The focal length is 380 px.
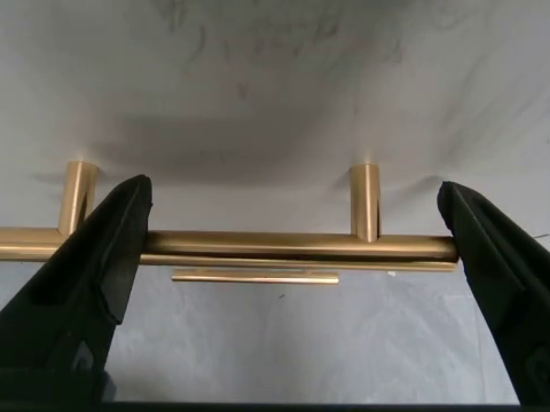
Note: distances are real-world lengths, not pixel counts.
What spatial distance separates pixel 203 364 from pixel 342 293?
20.7 cm

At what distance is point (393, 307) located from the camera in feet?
1.649

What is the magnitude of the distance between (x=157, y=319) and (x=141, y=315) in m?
0.023

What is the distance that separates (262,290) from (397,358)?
0.644ft

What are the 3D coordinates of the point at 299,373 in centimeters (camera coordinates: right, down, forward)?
(3.2, 21.9, 48.8)

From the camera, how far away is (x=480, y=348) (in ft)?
1.611

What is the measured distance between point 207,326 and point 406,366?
10.44 inches

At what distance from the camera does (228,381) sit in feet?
1.598

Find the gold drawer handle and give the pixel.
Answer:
(249, 245)

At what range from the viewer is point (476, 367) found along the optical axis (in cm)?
48.6

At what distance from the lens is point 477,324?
1.627 ft

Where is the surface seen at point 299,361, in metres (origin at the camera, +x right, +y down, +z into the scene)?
(0.032, 0.203, 0.491)

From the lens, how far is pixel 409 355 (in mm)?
491

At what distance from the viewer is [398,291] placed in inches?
19.97

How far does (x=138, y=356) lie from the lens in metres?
0.494
